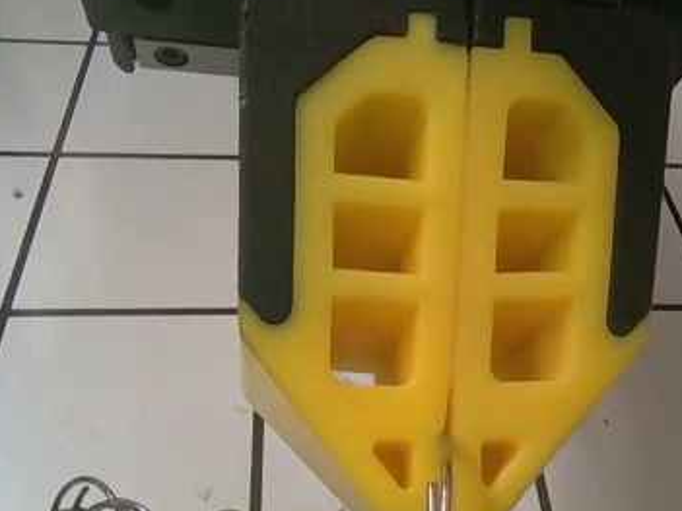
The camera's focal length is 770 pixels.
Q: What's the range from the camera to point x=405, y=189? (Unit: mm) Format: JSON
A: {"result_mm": 89}
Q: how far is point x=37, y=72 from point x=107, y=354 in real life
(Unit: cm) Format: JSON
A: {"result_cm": 19.9}
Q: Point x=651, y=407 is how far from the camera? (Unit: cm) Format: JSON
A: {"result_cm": 28.7}
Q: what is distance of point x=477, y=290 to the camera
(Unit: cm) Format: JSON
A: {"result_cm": 8.9}
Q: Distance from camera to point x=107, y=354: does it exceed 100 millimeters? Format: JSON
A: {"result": true}
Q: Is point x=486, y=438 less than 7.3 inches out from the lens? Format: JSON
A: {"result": true}
